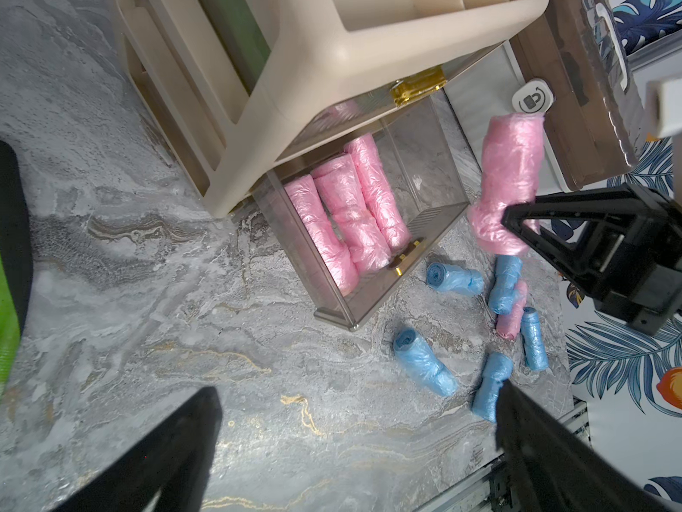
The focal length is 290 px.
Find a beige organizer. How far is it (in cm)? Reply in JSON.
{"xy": [371, 51], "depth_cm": 9.8}
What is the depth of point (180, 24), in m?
0.142
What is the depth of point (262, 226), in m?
0.322
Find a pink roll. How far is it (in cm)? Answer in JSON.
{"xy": [302, 193], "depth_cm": 23.6}
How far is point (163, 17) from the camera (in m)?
0.146
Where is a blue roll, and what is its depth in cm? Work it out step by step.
Pixel: (425, 369)
Opposite edges: (398, 334), (447, 396)
Size in pixels = √((447 - 398)² + (396 - 334)²) = 79 px
Real size ≈ 10.5 cm
Distance from the camera = focal length · real size / size in pixels = 290 · 10.5 / 79 = 38.5 cm
